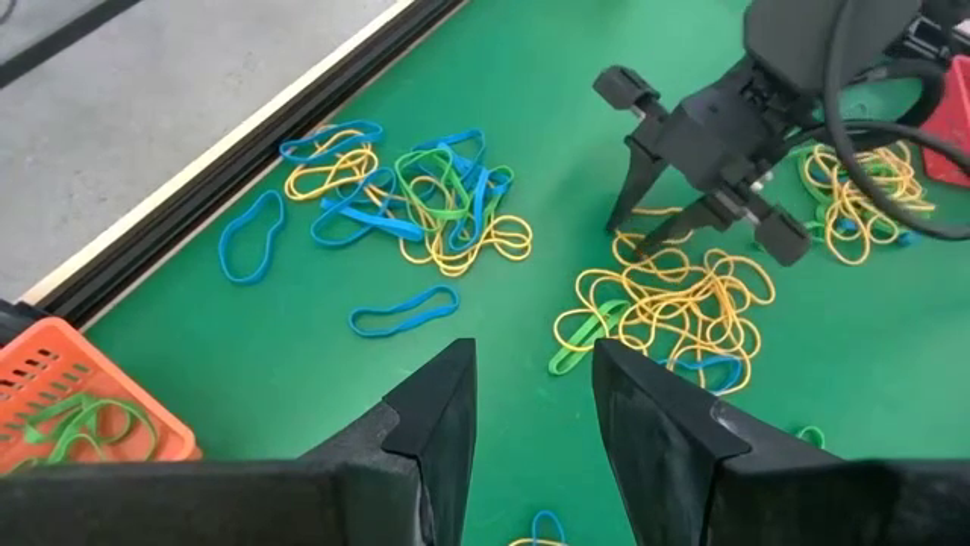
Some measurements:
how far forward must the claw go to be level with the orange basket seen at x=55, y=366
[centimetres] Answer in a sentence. Along the tool axis, the orange basket seen at x=55, y=366 sits beyond the tool tip by 14.5 cm.
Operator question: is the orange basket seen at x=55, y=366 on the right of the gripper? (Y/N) N
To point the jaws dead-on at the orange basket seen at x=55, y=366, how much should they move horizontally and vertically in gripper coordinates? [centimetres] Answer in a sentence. The in-plane displacement from the gripper axis to the orange basket seen at x=55, y=366 amounts to 25.8 cm left and 8.6 cm down.
